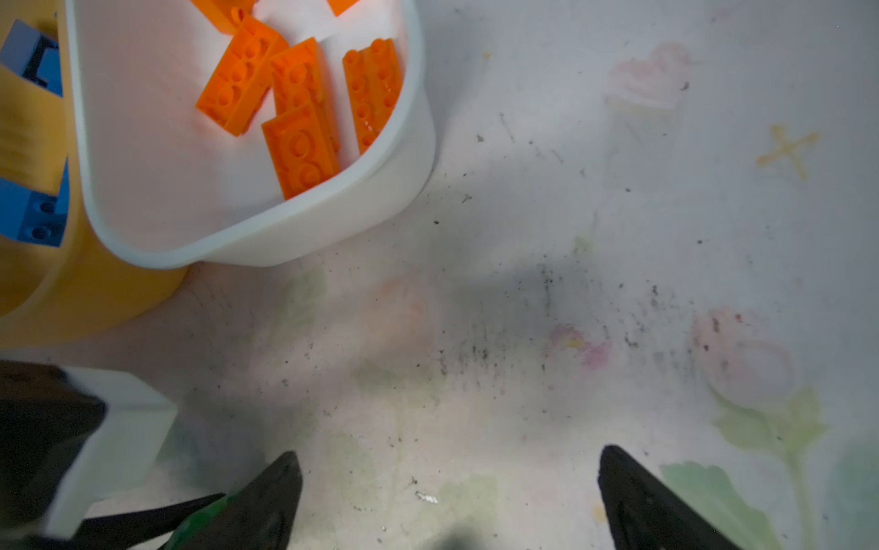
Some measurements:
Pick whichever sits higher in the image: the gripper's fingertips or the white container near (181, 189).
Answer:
the white container near (181, 189)
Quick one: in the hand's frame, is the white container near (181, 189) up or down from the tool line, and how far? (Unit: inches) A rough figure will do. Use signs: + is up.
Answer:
2
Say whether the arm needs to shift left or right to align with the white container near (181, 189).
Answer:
left
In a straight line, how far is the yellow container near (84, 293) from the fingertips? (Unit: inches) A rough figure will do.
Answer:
8
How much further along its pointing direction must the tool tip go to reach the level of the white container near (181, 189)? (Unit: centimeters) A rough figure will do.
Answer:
12
